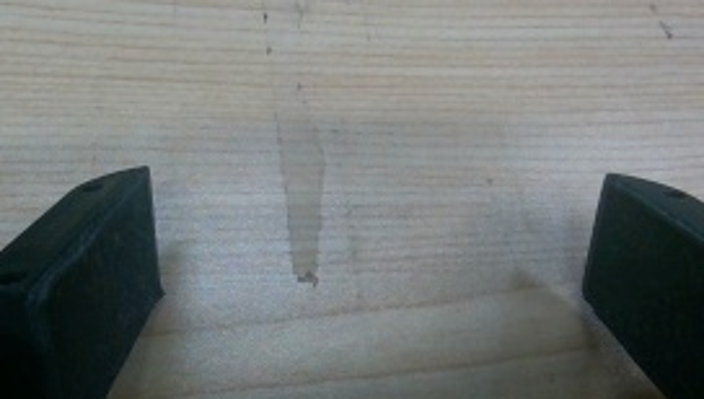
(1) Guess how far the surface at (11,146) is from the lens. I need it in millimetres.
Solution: about 112 millimetres
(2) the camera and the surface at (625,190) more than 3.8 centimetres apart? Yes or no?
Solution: yes
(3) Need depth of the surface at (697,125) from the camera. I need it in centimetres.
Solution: about 13.1 centimetres
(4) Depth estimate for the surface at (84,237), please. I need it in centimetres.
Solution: about 6.8 centimetres
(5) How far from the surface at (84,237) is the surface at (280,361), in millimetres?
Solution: about 44 millimetres
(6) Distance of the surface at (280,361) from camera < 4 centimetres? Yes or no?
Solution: no
